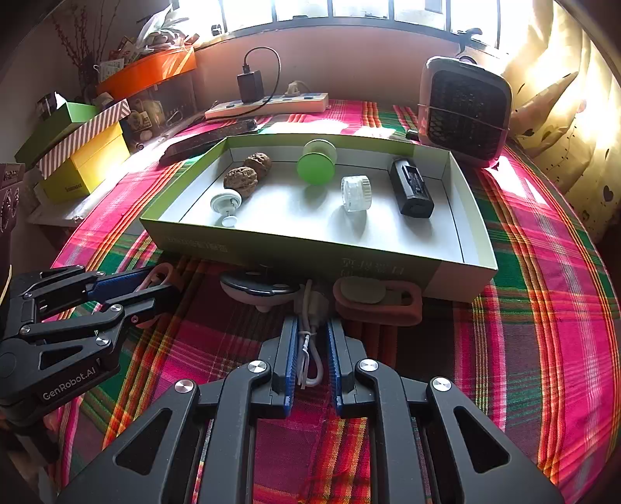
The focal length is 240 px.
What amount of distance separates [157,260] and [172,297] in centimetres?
5.8

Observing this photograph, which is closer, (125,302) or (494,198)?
(125,302)

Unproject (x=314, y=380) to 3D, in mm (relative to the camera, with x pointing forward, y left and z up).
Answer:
(106, -3, -58)

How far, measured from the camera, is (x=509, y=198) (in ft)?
0.646

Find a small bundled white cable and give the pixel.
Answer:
(308,349)

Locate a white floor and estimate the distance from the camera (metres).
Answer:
(285, 211), 0.192 metres

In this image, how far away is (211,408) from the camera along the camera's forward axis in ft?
0.204

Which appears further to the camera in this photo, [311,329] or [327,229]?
[327,229]

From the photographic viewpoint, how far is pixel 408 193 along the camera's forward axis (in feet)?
0.551

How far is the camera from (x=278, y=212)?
19.2cm

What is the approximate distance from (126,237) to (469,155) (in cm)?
40.4

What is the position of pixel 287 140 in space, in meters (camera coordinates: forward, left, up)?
(0.225, 0.022, 0.124)

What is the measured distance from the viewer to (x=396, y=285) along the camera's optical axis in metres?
0.119

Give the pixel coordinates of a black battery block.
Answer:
[411,188]

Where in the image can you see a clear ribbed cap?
[355, 192]

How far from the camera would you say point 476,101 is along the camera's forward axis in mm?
172

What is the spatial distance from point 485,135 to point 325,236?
9.20 inches

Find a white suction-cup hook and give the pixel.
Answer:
[226,205]

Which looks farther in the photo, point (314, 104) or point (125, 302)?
point (314, 104)

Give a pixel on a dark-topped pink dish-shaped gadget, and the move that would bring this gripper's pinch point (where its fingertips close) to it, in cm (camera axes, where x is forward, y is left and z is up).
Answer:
(257, 291), offset (-1.3, 2.6, 2.1)

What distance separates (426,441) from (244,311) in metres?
0.119

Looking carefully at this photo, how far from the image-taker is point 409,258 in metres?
0.110

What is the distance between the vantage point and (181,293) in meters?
0.150
